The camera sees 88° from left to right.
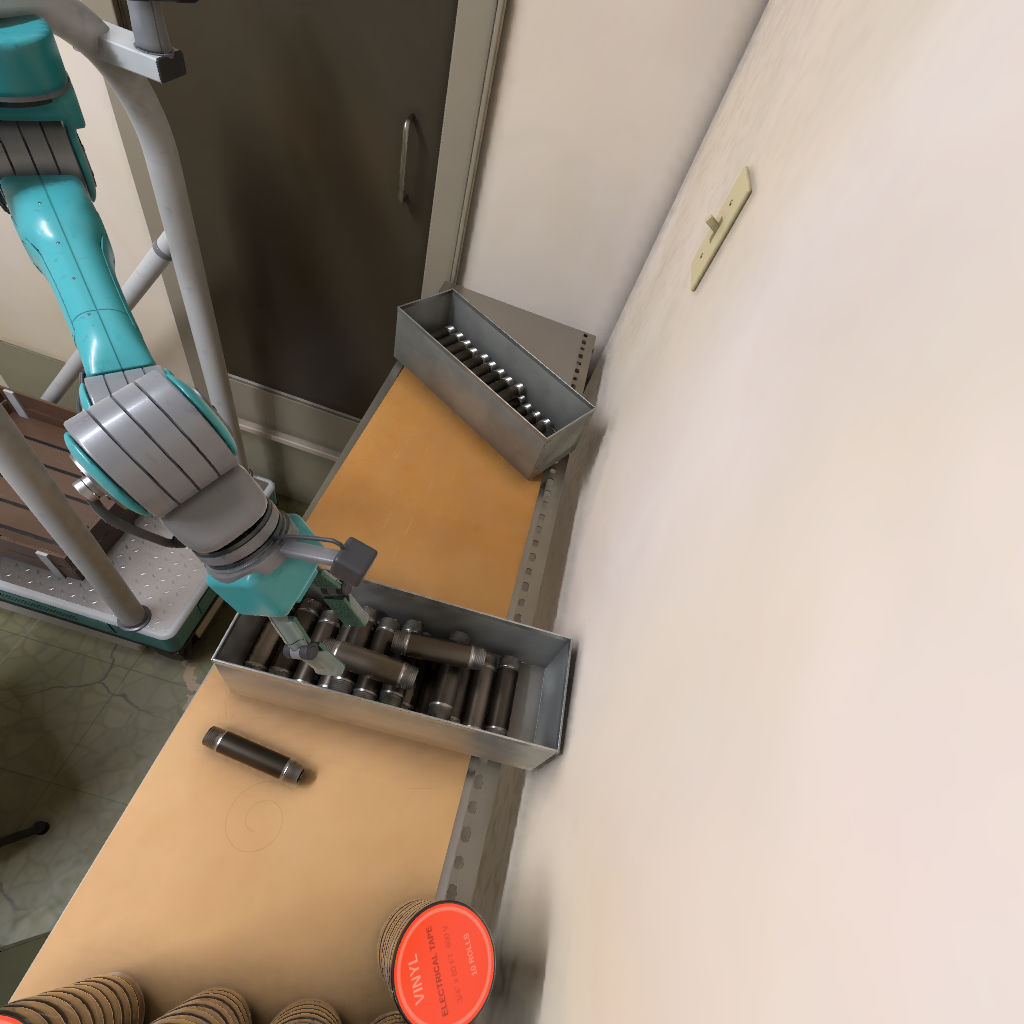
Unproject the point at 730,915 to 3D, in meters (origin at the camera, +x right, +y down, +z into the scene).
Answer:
(0.093, 0.171, 0.225)

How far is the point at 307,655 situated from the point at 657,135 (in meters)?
0.980

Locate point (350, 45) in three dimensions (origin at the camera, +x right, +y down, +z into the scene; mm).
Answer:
(-275, -793, 903)

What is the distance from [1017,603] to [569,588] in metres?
0.599

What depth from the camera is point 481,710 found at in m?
0.594

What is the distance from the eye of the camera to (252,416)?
65.79 inches

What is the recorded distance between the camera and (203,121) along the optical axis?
3.438 feet

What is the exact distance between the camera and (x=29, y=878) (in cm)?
123.5

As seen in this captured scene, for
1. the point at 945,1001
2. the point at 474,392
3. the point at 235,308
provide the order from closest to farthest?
the point at 945,1001 → the point at 474,392 → the point at 235,308

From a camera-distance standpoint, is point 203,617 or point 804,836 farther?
point 203,617

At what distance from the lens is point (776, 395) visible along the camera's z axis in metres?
0.340

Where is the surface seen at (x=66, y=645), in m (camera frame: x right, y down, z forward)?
(-1.280, 0.384, 1.526)

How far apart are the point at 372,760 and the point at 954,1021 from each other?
52.0cm

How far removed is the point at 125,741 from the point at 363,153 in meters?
1.566

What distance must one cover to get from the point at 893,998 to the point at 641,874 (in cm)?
17.3

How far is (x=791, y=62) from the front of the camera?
549 millimetres

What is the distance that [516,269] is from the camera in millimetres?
1133

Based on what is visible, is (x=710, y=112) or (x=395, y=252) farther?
(x=395, y=252)

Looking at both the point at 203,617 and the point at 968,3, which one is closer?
the point at 968,3

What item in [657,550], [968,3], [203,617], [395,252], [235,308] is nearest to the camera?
[968,3]

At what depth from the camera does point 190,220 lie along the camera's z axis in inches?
41.65

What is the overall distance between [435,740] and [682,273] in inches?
26.00

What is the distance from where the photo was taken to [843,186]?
0.346 metres
